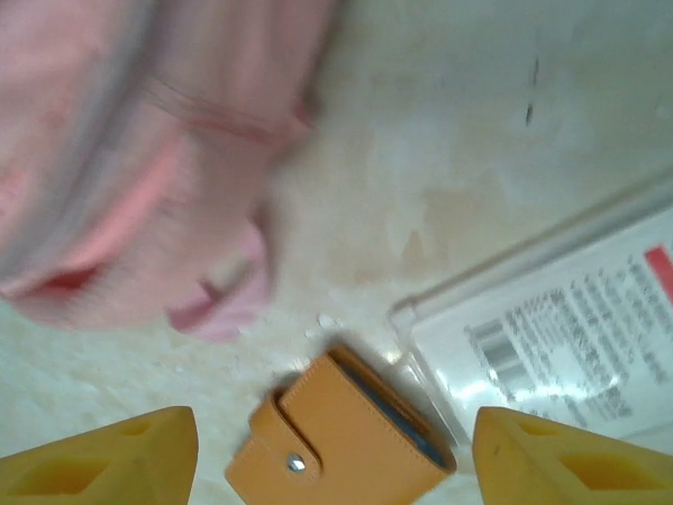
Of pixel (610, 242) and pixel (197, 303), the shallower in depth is pixel (610, 242).
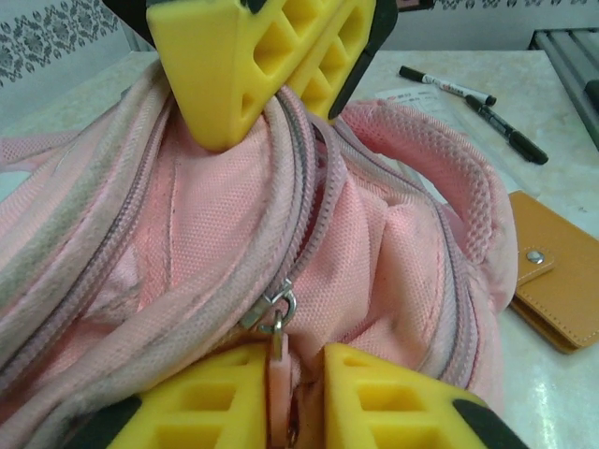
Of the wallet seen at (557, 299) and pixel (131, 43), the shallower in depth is the wallet seen at (557, 299).
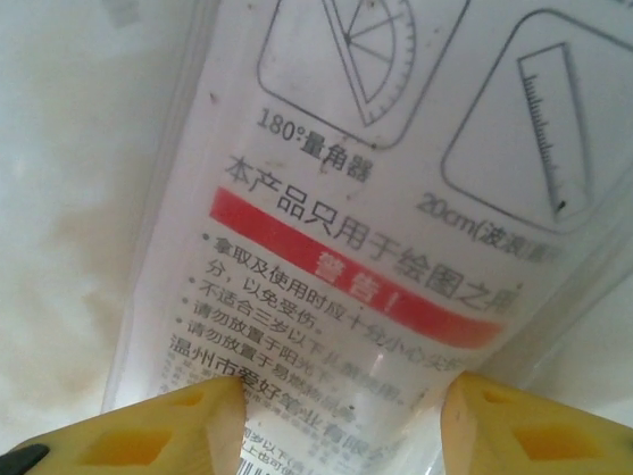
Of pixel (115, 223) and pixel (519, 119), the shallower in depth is pixel (519, 119).
